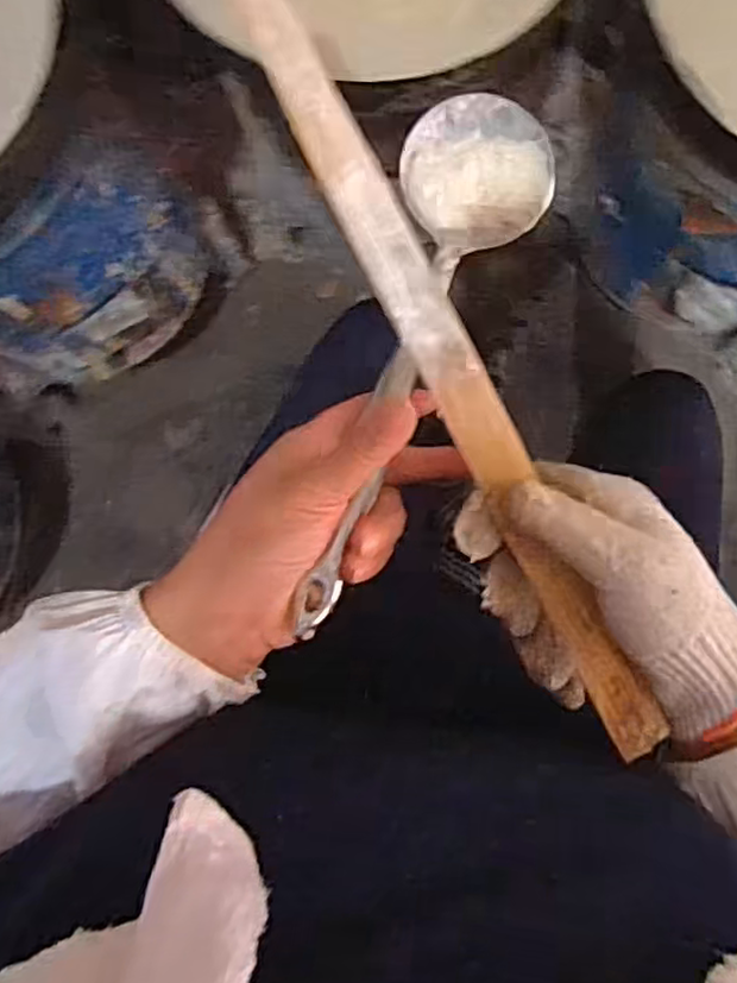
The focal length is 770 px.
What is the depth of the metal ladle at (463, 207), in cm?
42.9
